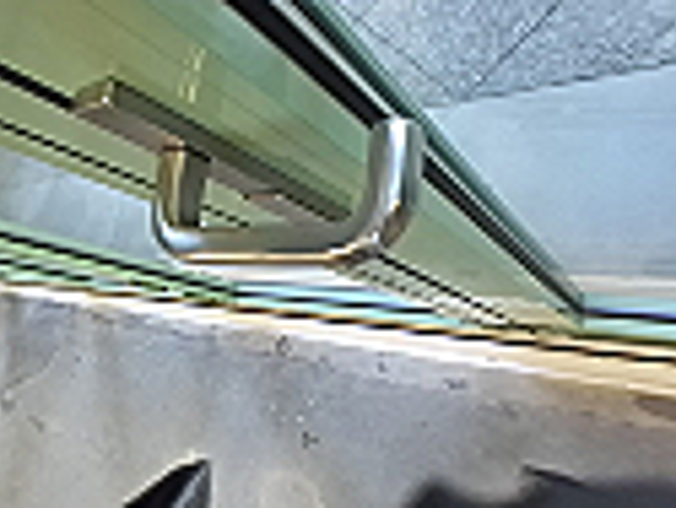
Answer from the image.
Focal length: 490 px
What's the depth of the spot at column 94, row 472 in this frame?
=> ~181 cm
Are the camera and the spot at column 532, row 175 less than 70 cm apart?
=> no
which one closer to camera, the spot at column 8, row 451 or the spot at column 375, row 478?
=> the spot at column 375, row 478
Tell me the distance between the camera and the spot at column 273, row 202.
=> ~30 cm
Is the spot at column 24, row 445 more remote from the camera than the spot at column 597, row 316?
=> yes
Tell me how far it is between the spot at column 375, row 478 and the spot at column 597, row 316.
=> ~69 cm
